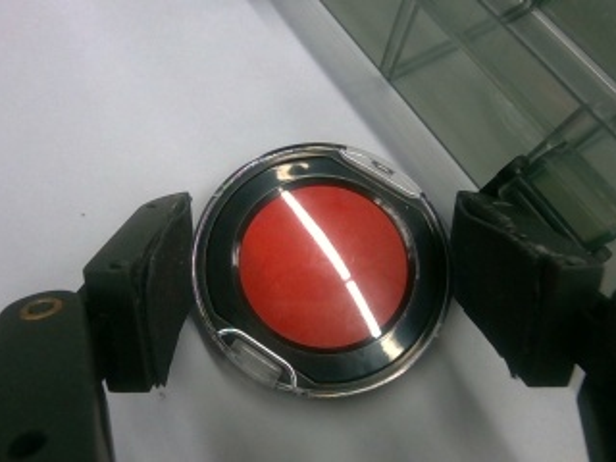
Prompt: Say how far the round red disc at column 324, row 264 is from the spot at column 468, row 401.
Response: My estimate is 47 millimeters.

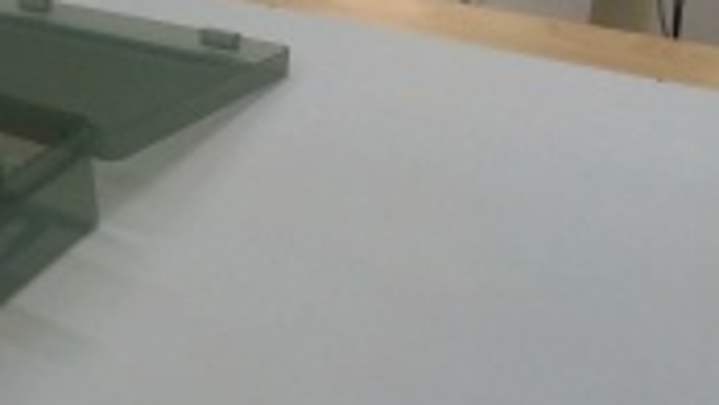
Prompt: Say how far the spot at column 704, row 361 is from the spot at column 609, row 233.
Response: My estimate is 65 millimeters.

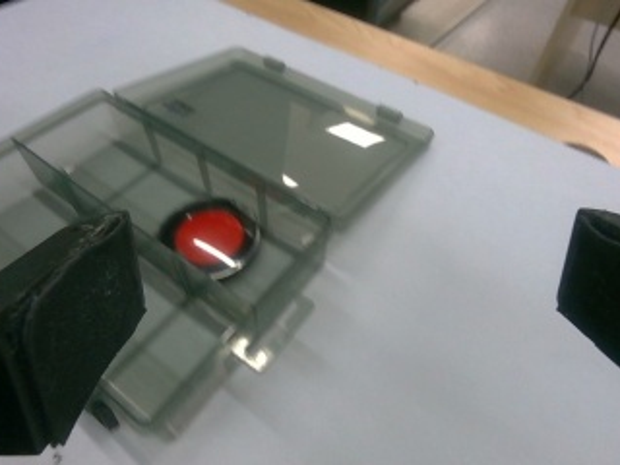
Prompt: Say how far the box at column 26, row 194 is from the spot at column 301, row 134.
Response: My estimate is 195 millimeters.

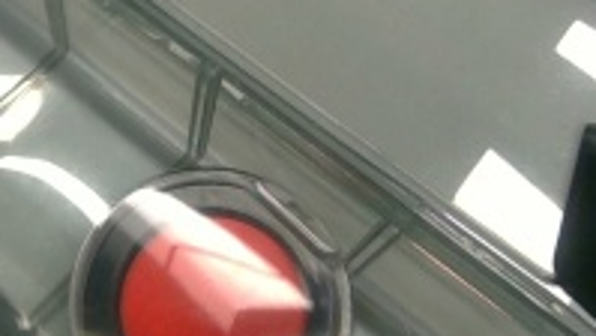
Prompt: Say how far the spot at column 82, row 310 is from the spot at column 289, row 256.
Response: My estimate is 51 millimeters.

